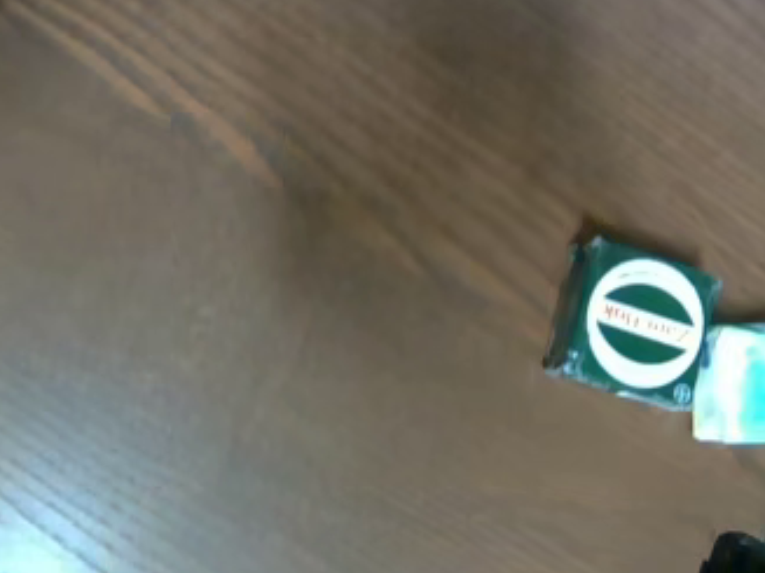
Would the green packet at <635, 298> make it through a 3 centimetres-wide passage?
No.
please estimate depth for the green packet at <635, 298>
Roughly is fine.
It's 33 centimetres away.
